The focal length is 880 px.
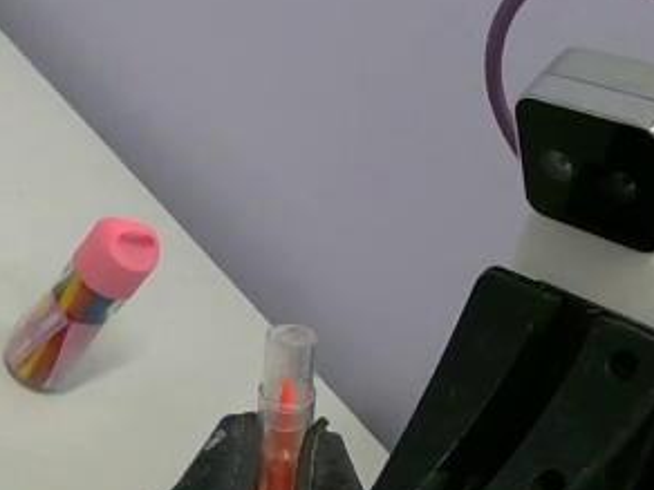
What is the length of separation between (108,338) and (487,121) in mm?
351

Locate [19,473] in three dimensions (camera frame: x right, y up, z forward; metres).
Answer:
(-0.179, -0.133, 0.497)

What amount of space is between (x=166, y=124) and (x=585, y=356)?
2.294 feet

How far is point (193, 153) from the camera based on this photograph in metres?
0.850

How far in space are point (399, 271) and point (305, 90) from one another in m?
0.180

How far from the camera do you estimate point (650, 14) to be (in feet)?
2.219

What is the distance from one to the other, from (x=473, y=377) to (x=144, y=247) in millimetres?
332

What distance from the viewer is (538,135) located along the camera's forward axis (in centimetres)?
22.5

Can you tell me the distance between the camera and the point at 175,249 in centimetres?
78.5

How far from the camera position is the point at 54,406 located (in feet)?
1.817

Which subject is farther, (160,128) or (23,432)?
(160,128)

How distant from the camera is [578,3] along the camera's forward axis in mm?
698

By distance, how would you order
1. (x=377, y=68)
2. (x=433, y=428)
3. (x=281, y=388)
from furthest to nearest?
(x=377, y=68)
(x=433, y=428)
(x=281, y=388)

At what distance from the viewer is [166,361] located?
2.163 ft

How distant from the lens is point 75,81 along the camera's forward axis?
2.920 ft

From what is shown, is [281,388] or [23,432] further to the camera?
[23,432]

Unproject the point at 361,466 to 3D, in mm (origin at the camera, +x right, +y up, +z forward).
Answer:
(29, -188, 731)

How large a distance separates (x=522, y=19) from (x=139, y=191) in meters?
0.363

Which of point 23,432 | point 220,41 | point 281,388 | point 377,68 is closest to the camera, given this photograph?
point 281,388

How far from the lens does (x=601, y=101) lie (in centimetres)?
21.3

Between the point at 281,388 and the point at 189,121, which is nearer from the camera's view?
the point at 281,388

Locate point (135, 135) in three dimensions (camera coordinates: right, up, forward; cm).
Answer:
(-18.6, 10.4, 87.2)

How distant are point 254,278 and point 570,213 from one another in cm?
62.8
